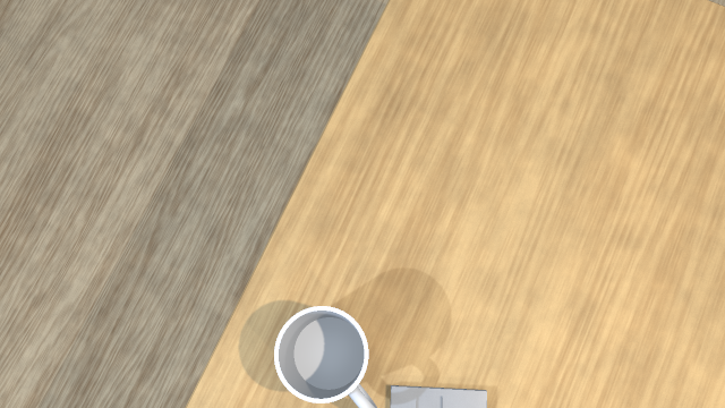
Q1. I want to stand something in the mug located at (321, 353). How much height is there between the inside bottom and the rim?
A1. About 0.081m.

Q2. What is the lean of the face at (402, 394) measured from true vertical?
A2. About 90°.

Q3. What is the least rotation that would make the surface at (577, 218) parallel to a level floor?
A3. About 0°.

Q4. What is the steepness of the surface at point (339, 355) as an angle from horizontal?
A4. About 0°.

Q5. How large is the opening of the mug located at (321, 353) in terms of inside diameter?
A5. About 0.070m.

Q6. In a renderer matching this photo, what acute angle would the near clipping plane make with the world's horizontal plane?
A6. About 13°.

